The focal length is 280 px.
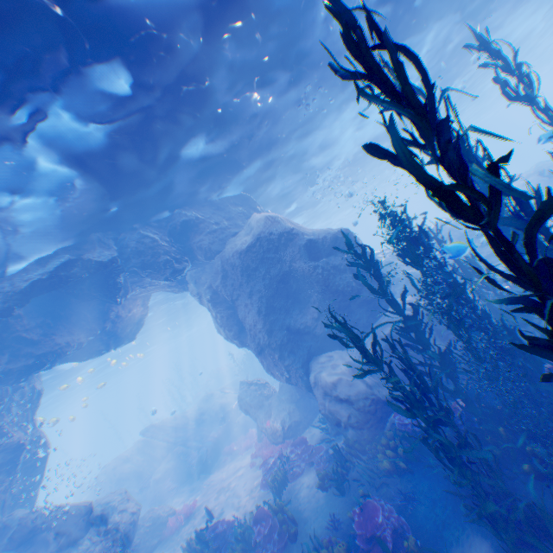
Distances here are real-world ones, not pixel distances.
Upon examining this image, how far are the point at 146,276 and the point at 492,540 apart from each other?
45.1 ft

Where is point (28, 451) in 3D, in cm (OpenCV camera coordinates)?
(-1200, 845, 1335)

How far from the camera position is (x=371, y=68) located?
2.37 meters

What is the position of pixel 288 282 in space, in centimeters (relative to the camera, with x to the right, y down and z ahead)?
(54, 26, 1270)

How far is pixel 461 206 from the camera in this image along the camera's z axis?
7.83 ft

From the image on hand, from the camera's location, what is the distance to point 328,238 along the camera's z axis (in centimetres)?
1188

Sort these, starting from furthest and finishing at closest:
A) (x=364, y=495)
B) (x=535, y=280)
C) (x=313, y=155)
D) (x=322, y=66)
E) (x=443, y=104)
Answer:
(x=313, y=155), (x=322, y=66), (x=364, y=495), (x=443, y=104), (x=535, y=280)

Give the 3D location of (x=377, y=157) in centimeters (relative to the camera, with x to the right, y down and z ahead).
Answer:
(98, -115, 268)

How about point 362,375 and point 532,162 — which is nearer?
point 362,375

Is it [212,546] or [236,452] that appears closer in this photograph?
[212,546]

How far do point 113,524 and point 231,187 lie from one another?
16187mm

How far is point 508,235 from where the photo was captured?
23.6ft

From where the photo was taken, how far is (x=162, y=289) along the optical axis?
1545 centimetres

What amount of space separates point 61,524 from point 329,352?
12.7 metres

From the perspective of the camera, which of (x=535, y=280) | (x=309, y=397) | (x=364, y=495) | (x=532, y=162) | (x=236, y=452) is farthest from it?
(x=532, y=162)

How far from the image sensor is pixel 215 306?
46.4 ft

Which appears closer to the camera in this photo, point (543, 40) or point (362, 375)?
point (362, 375)

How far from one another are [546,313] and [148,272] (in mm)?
13062

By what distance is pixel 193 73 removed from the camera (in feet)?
25.1

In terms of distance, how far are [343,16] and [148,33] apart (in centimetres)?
608

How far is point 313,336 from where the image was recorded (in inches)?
497

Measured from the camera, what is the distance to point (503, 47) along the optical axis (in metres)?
23.1

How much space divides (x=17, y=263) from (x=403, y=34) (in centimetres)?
1825
